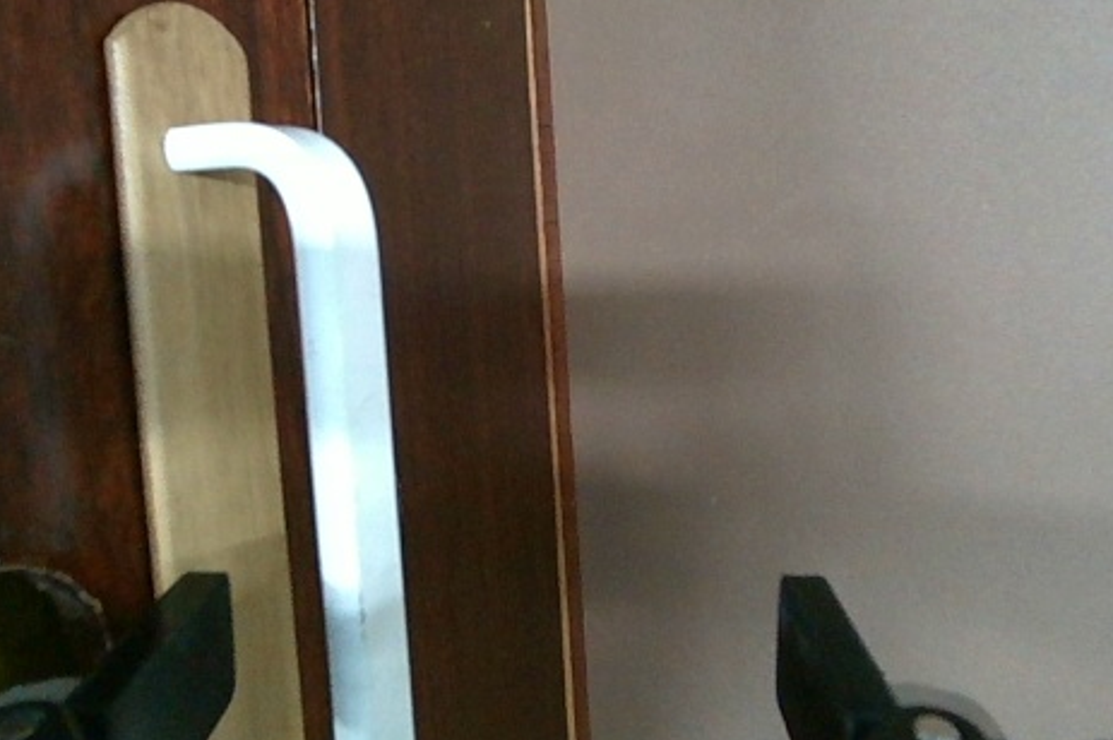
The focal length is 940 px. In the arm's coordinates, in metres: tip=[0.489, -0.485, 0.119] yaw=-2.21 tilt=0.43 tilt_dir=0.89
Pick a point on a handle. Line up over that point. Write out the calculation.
Handle: pixel (323, 191)
Where the gripper would land: (708, 447)
Error right in the image: about -0.017 m
Error up in the image: about 0.076 m
Image right, in the arm's axes = (cos(yaw), sin(yaw)) = (cos(-2.21), sin(-2.21)) = (-0.597, -0.803)
Image up, in the arm's axes = (-sin(yaw), cos(yaw)) = (0.803, -0.597)
Move = error right * image right + error up * image up = -0.017 * (-0.597, -0.803) + 0.076 * (0.803, -0.597) = (0.071, -0.032) m
Target = tip + move = (0.489, -0.485) + (0.071, -0.032) = (0.560, -0.517) m
Length of the move = sqrt(0.071^2 + (-0.032)^2) = 0.078 m
Lined up before the move (within 0.02 m)? 0.078 >= 0.02, so no
